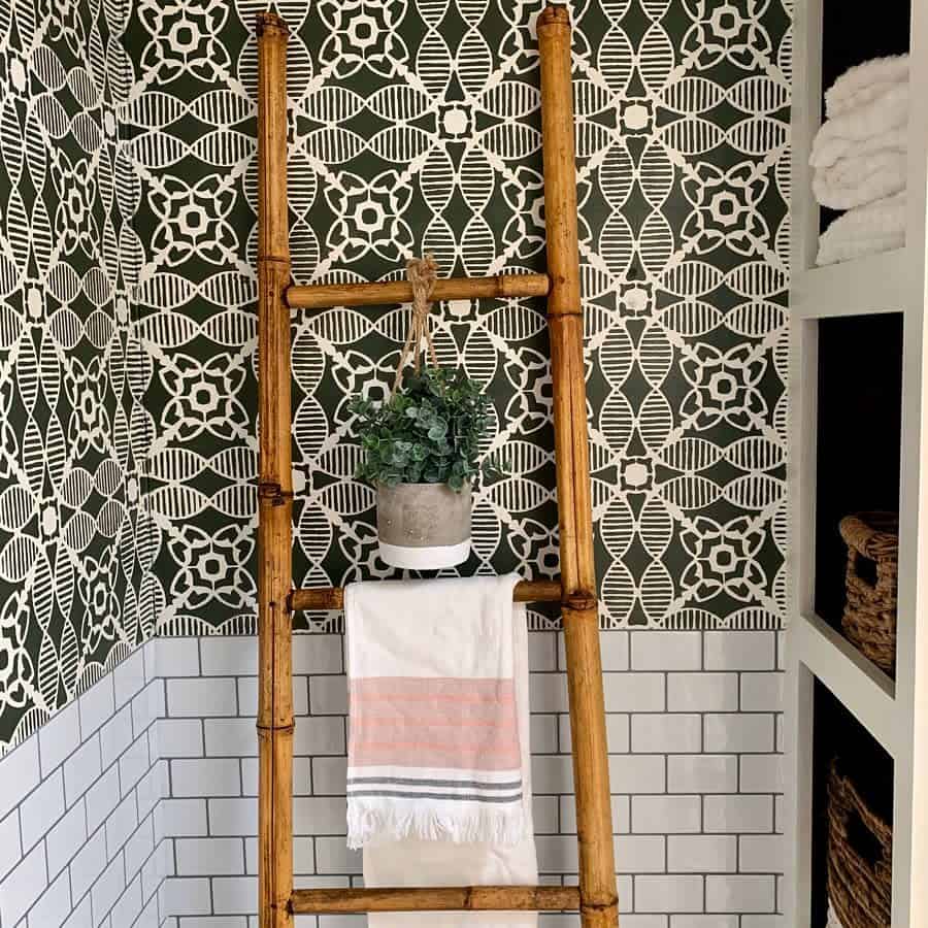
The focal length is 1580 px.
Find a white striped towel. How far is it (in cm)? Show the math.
Location: (436, 711)
Opposite edges: (432, 582), (438, 839)
Size in the image = √((438 − 432)² + (839 − 582)²) = 257 px
Physical size ≈ 45.2 cm
Depth = focal length × physical size ÷ size in the image = 1580 × 45.2 ÷ 257 = 277.9 cm
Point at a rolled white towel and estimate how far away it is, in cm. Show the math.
Location: (864, 128)
Opposite edges: (808, 159), (907, 104)
Size in the image = √((907 − 808)² + (159 − 104)²) = 113 px
Physical size ≈ 17.4 cm
Depth = focal length × physical size ÷ size in the image = 1580 × 17.4 ÷ 113 = 243.3 cm
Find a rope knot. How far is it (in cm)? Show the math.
Location: (420, 315)
Opposite edges: (395, 395), (427, 252)
Size in the image = √((427 − 395)² + (395 − 252)²) = 147 px
Physical size ≈ 25.4 cm
Depth = focal length × physical size ÷ size in the image = 1580 × 25.4 ÷ 147 = 273.0 cm
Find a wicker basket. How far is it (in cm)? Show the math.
Location: (872, 585)
Opposite edges: (868, 512), (876, 665)
Size in the image = √((876 − 868)² + (665 − 512)²) = 153 px
Physical size ≈ 23.8 cm
Depth = focal length × physical size ÷ size in the image = 1580 × 23.8 ÷ 153 = 245.8 cm
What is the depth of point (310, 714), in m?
2.981
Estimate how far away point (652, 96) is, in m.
2.835
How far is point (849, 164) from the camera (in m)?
2.522
